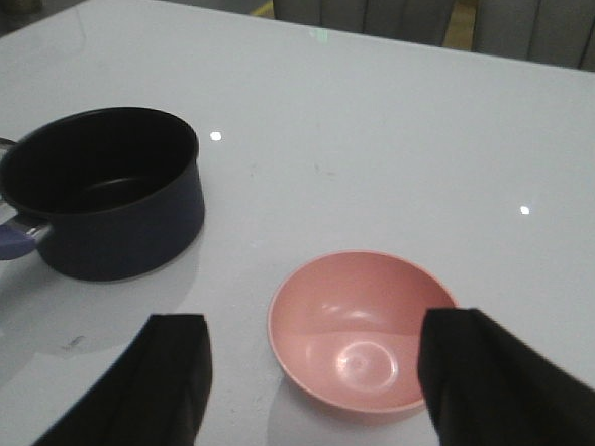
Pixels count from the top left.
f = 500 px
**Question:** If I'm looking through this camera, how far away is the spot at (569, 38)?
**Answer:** About 109.9 centimeters

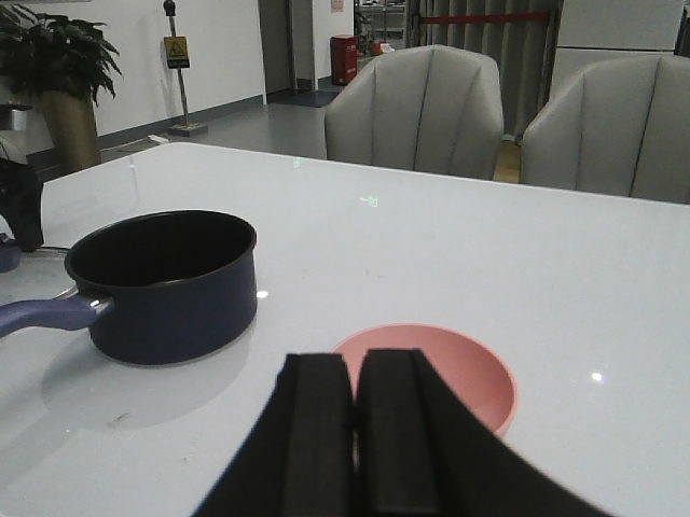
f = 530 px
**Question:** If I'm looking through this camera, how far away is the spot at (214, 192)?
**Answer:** About 89.4 centimeters

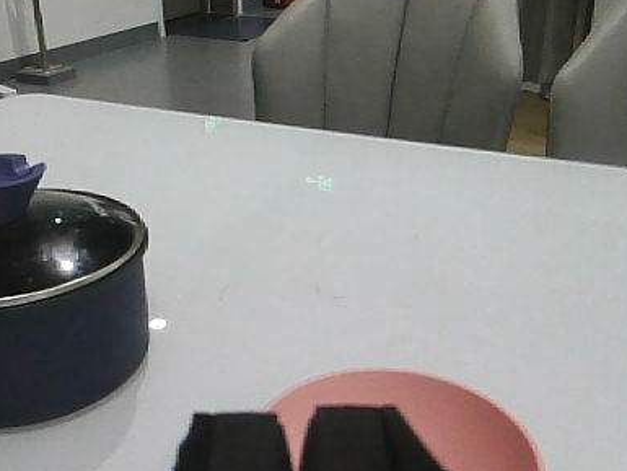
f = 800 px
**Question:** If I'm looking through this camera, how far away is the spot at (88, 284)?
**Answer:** About 44.7 centimeters

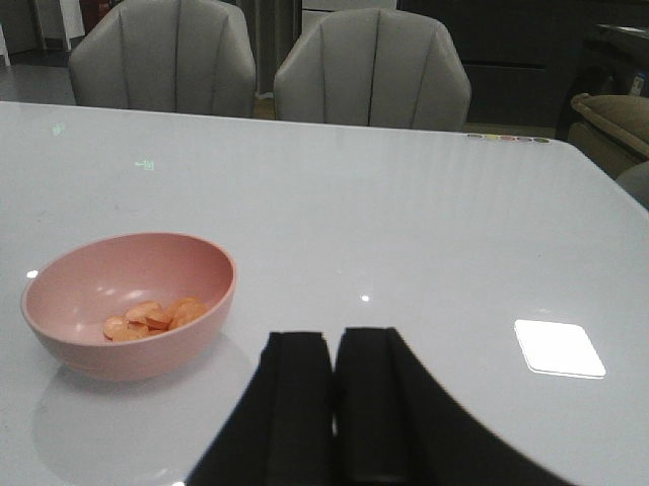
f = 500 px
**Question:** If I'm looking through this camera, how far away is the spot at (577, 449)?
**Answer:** About 30.5 centimeters

